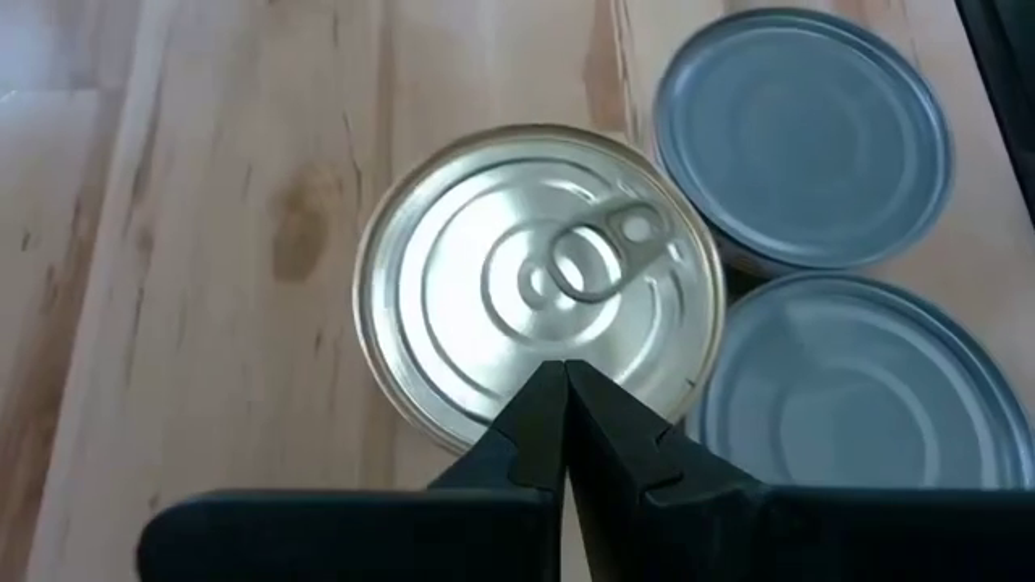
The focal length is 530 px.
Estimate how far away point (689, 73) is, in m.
0.148
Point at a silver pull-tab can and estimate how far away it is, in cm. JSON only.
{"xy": [542, 277], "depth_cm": 11.8}
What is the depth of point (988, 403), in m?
0.120
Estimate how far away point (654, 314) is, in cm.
11.6
